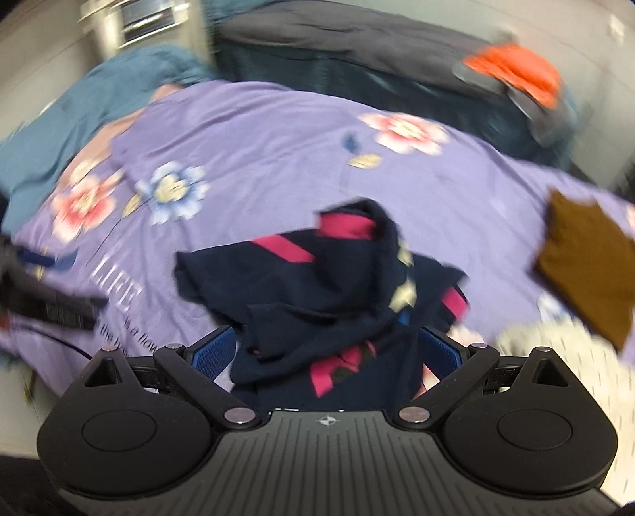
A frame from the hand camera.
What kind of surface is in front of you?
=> A fabric-covered surface, like a bed
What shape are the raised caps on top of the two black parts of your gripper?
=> Round, like discs
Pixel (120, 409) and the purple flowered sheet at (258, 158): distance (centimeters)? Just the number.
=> 45.9
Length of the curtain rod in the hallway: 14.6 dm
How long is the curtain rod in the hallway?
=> 14.6 dm
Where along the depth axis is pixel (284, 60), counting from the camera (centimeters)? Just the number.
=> 99.5
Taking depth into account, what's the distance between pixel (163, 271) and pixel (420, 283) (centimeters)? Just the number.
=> 31.5
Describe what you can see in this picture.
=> A black gripper with blue pads faces a crumpled navy and pink garment on a purple floral sheet, with brown and cream fabric items to the right and more cloth in the background.
